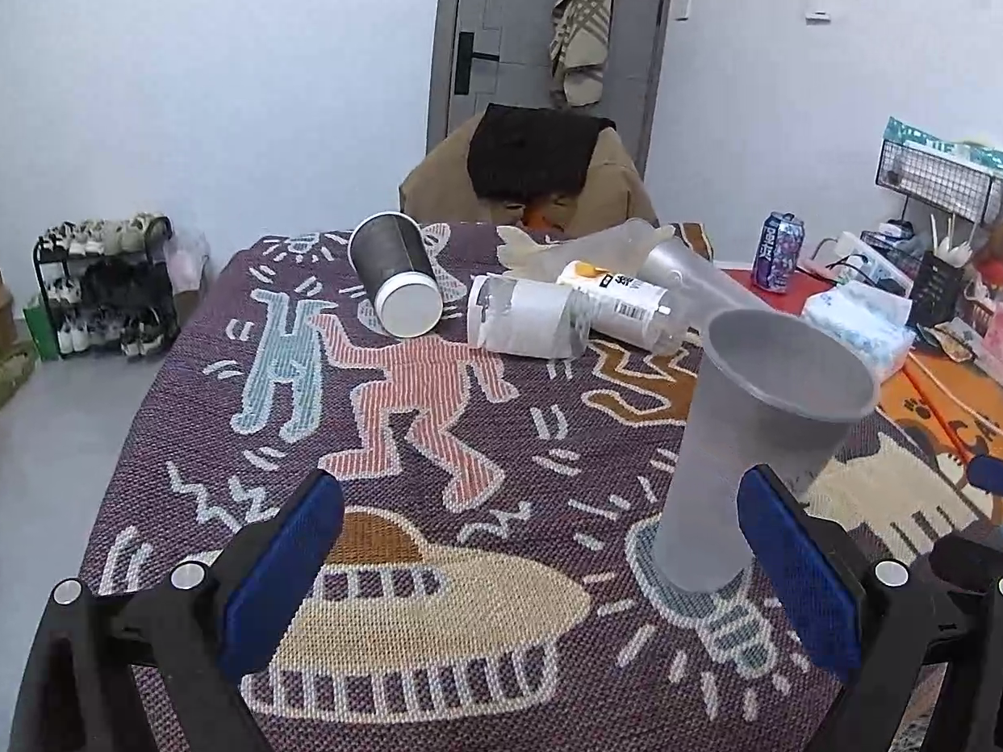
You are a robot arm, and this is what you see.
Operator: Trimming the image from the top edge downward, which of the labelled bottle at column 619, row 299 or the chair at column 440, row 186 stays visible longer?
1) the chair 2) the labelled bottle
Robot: 2
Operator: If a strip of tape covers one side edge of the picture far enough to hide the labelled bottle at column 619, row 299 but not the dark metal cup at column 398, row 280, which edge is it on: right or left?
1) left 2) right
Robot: 2
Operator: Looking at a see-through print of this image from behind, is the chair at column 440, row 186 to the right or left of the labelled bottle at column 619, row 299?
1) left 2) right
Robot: 2
